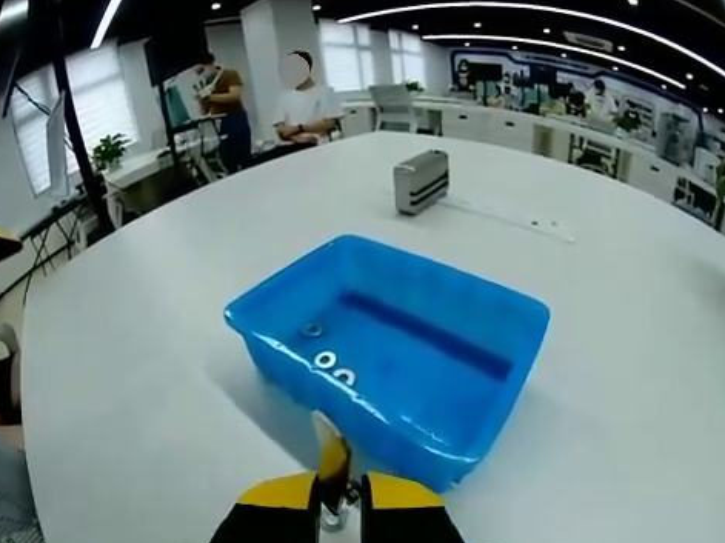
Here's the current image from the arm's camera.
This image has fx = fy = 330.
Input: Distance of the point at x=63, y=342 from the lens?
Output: About 24.6 cm
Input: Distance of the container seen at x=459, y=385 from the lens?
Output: About 19.1 cm
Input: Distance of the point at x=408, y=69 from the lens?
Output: About 509.8 cm
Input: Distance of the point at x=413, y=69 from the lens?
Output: About 516.3 cm
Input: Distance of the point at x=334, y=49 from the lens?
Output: About 407.8 cm
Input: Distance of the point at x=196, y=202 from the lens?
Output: About 58.3 cm
